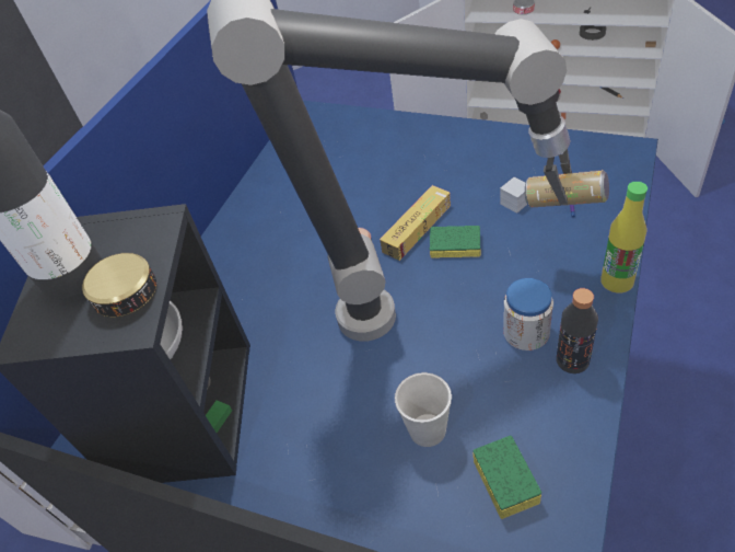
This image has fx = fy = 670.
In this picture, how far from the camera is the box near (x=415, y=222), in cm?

135

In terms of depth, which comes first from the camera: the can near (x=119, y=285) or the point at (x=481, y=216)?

can near (x=119, y=285)

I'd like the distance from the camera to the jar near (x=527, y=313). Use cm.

108

